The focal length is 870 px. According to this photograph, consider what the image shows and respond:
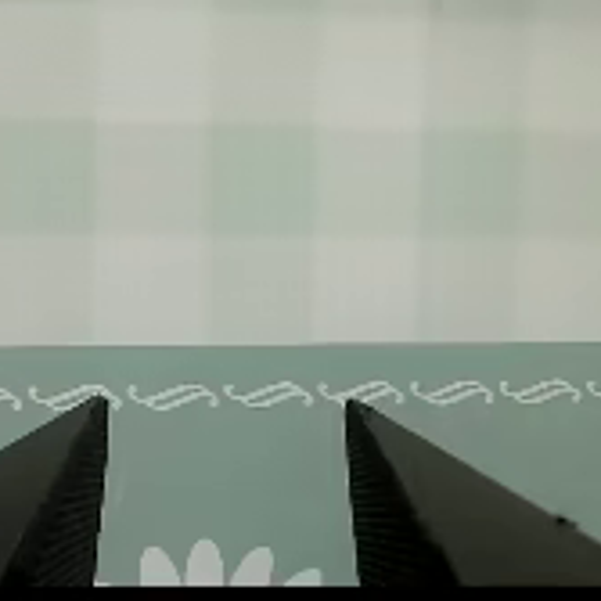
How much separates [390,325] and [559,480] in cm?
9.4

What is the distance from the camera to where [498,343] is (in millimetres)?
342

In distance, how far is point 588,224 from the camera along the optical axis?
0.345 m

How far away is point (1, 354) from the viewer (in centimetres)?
30.4

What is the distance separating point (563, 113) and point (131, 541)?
9.10 inches

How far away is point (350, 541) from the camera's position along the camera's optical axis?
0.335 m

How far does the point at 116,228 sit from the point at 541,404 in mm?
178

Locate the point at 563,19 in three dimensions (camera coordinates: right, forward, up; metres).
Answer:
(0.100, 0.337, 0.107)

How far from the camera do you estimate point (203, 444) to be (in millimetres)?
321

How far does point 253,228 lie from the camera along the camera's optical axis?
1.047 ft

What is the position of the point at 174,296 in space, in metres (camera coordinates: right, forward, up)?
(-0.046, 0.315, 0.001)

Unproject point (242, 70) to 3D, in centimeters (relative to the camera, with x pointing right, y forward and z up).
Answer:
(-2.1, 31.5, 8.4)

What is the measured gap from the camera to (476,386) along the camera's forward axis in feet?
1.119

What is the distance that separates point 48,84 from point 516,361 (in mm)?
205

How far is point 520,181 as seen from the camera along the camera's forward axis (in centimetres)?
33.8

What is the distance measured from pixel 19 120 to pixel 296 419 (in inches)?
5.86

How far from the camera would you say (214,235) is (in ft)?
1.038

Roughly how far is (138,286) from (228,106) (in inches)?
2.90
